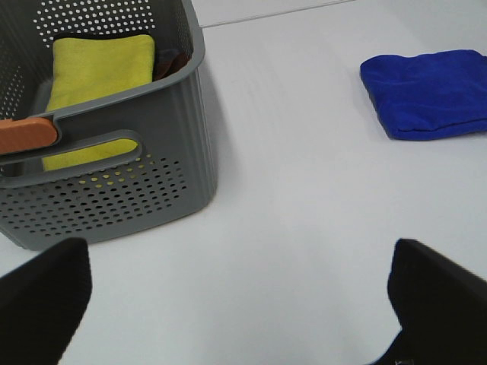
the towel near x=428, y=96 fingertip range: 43.4 cm.
